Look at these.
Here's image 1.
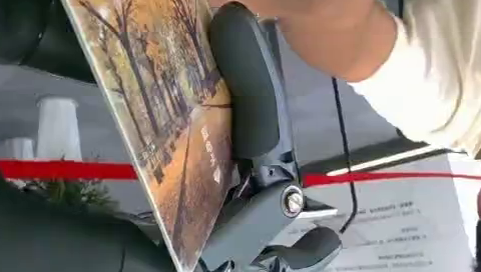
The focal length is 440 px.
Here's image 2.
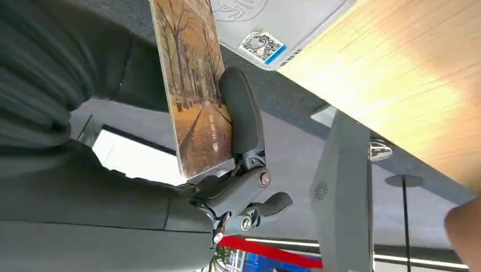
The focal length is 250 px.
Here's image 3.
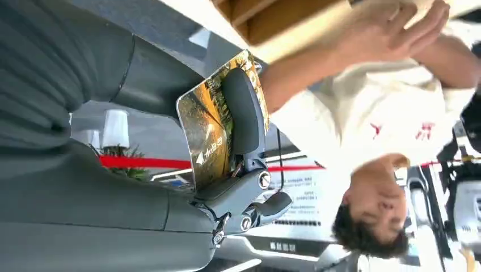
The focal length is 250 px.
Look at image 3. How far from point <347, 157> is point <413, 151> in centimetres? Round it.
23 cm

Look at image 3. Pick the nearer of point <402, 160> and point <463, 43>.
point <463, 43>

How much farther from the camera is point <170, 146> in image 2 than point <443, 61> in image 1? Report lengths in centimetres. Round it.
141 cm

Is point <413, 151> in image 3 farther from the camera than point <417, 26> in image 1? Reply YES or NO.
YES

